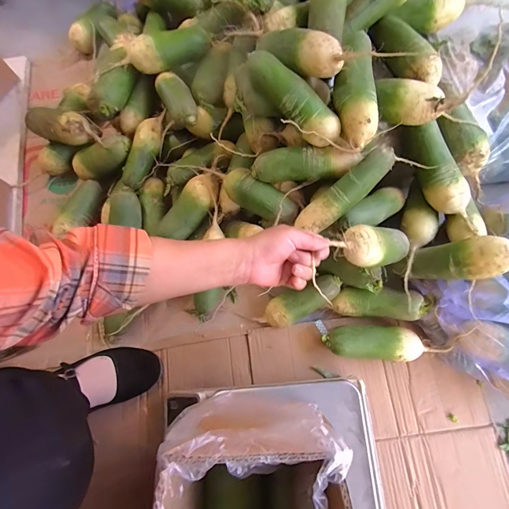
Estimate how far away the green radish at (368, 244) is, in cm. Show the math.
Edge pixels: (337, 244), (407, 254)
True size ≈ 10.8 cm
Size in pixels = √((407 − 337)² + (254 − 244)²) = 71 px
Focal length ≈ 320 px
Depth = focal length × true size ÷ size in pixels = 320 × 10.8 ÷ 71 = 48.7 cm
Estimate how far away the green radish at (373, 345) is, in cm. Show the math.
Edge pixels: (321, 339), (424, 346)
True size ≈ 18.0 cm
Size in pixels = √((424 − 321)² + (346 − 339)²) = 103 px
Depth = focal length × true size ÷ size in pixels = 320 × 18.0 ÷ 103 = 55.9 cm
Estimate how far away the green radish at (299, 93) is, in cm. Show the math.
Edge pixels: (250, 54), (336, 140)
True size ≈ 18.1 cm
Size in pixels = √((336 − 250)² + (140 − 54)²) = 122 px
Depth = focal length × true size ÷ size in pixels = 320 × 18.1 ÷ 122 = 47.5 cm
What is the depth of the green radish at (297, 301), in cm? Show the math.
Edge pixels: (262, 321), (339, 279)
True size ≈ 15.6 cm
Size in pixels = √((339 − 262)² + (321 − 279)²) = 88 px
Depth = focal length × true size ÷ size in pixels = 320 × 15.6 ÷ 88 = 56.7 cm
